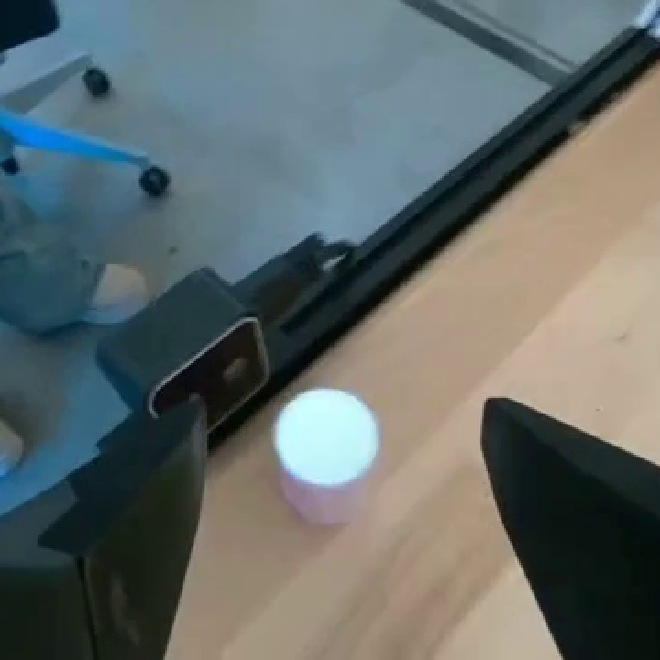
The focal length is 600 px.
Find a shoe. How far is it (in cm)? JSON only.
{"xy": [121, 292], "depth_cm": 117.5}
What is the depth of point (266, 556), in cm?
20.0
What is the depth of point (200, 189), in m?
1.363
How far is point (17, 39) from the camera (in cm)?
88.6
